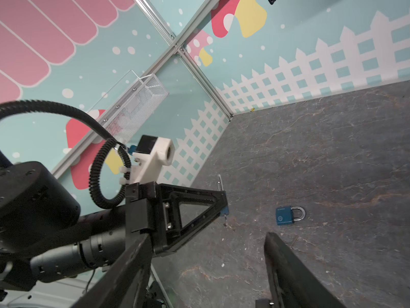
Query: If you want to line up with the held padlock seen at column 223, row 211, is it a left or a right move?
Result: right
Query: what's the forward distance to the held padlock seen at column 223, row 211 from the fingertips along the tool axis
Result: 0.087 metres
